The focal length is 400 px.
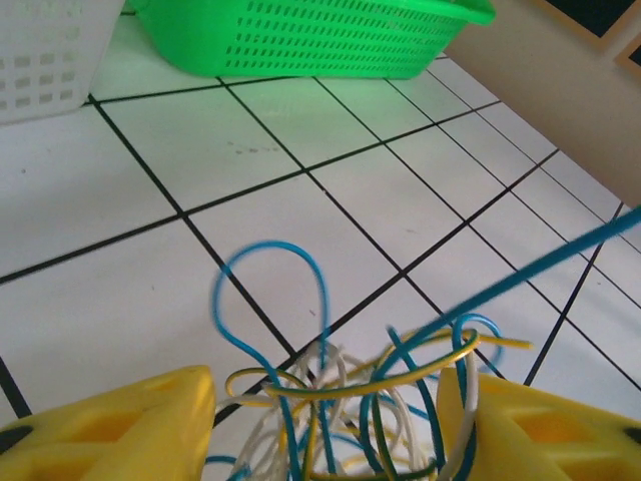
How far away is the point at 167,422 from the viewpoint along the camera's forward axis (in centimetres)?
6.8

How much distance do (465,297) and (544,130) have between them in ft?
1.380

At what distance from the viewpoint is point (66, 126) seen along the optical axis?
0.225 m

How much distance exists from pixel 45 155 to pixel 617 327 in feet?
1.378

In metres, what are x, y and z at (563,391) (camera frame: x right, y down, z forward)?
(0.157, 0.095, 0.251)

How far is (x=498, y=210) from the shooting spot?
35.7 cm

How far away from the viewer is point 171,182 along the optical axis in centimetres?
23.1

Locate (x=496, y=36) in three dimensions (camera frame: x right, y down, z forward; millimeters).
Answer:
(259, -301, 573)

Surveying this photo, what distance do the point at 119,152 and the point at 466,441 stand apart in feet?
0.751

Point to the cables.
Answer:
[336,363]

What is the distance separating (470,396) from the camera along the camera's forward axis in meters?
0.076

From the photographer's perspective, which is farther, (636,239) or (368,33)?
(636,239)

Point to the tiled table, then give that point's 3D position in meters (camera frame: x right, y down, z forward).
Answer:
[120,291], at (-0.091, 0.022, 0.181)

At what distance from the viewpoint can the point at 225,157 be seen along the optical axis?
26.2 centimetres

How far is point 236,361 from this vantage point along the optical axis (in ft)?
0.598

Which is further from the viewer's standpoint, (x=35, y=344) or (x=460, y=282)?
(x=460, y=282)

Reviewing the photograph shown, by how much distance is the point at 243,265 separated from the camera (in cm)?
21.6

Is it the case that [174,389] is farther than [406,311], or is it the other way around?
[406,311]

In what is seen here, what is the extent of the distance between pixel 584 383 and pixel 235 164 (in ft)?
0.902
